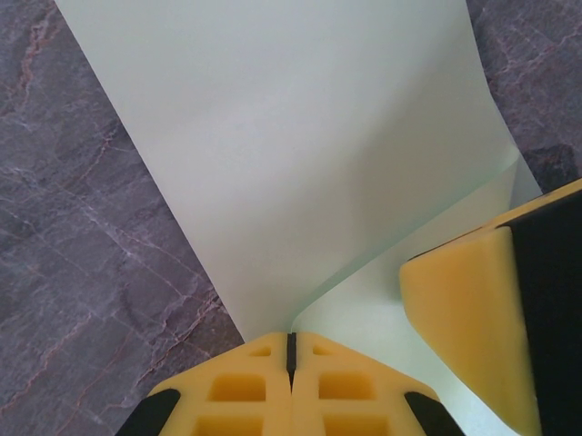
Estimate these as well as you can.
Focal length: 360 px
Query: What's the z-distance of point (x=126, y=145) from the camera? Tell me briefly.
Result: Somewhere near 9.3 cm.
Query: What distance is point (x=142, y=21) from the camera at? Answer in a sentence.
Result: That's 9.3 cm.
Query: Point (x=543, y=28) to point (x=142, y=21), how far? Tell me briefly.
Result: Close to 11.5 cm.
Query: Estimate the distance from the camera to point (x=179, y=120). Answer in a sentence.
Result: It's 9.4 cm away.
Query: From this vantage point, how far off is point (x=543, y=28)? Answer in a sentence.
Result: The depth is 10.5 cm.
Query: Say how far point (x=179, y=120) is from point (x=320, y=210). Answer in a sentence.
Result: They're about 4.4 cm apart.
